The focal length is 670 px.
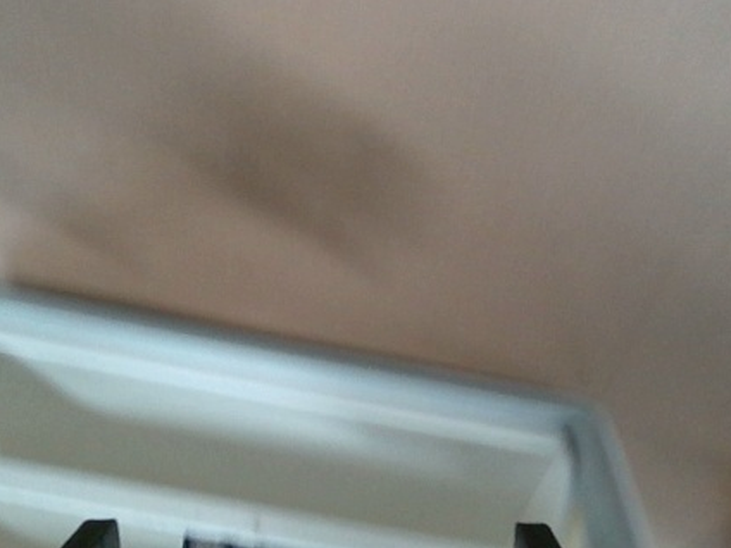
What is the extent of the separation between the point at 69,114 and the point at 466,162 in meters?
0.144

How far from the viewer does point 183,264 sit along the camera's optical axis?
10.74 inches

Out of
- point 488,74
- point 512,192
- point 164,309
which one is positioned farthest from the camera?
point 164,309

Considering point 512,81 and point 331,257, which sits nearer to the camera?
point 512,81

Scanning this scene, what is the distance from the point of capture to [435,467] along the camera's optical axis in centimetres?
29.0

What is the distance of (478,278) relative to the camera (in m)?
0.264

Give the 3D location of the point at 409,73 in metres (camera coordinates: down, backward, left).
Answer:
(-0.066, -0.224, -0.014)

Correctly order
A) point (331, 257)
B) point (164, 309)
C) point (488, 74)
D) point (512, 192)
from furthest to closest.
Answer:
point (164, 309) > point (331, 257) > point (512, 192) > point (488, 74)

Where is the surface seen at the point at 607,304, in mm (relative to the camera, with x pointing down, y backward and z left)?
(12, -265, -96)

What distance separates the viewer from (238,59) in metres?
0.227

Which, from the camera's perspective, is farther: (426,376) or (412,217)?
(426,376)

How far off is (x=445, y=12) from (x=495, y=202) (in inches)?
2.69

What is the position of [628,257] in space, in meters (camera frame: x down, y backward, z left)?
(-0.006, -0.253, -0.099)

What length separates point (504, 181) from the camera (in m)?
0.241

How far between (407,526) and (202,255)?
0.160 m

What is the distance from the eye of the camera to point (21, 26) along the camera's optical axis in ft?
0.746

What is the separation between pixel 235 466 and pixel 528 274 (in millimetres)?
155

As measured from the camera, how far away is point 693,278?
0.255 m

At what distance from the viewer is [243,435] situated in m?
0.289

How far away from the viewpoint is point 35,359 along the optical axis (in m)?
0.270

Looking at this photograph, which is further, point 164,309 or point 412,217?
point 164,309

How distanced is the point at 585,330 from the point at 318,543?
0.448 feet

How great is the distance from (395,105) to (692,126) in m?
0.099
